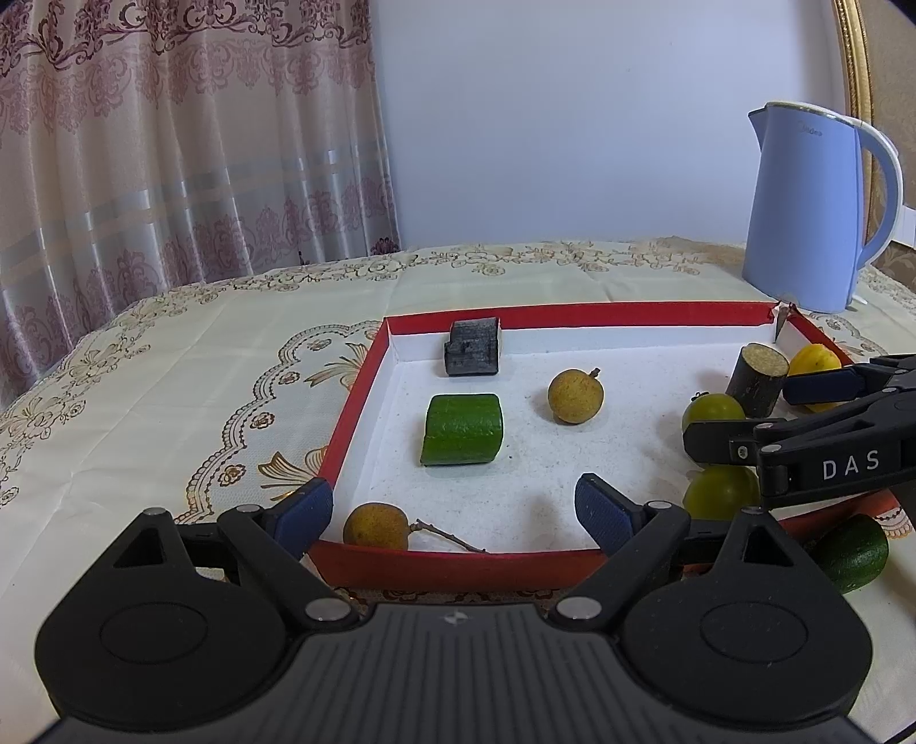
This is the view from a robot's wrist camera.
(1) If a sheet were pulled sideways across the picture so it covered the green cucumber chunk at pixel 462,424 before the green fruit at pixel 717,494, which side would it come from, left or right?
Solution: left
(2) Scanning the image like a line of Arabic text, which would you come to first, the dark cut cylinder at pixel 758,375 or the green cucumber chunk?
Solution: the dark cut cylinder
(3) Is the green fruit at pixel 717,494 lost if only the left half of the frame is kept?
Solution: yes
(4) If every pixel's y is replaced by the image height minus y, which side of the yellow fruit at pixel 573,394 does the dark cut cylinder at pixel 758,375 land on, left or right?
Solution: right
